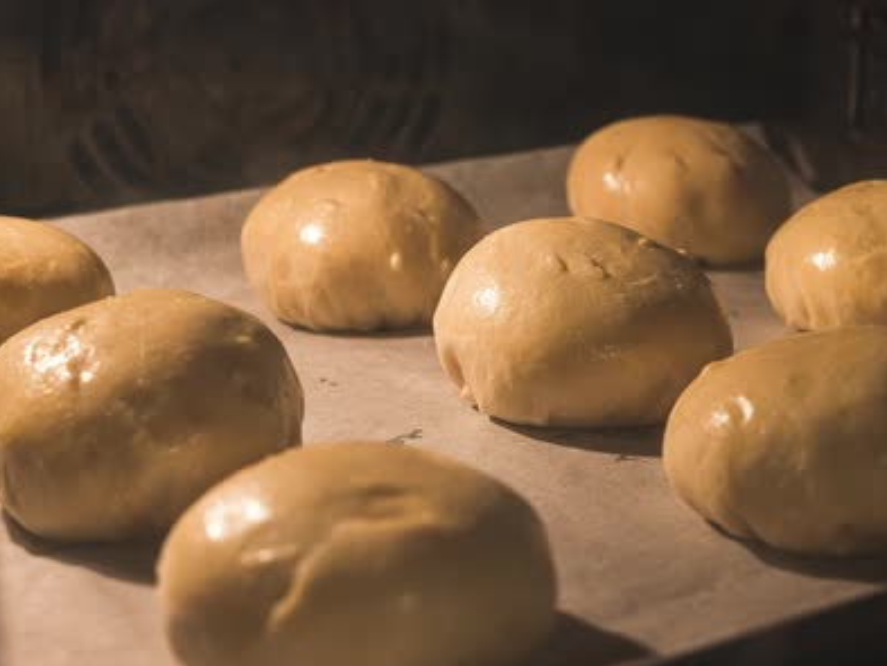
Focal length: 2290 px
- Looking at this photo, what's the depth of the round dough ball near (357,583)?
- ~0.518 m
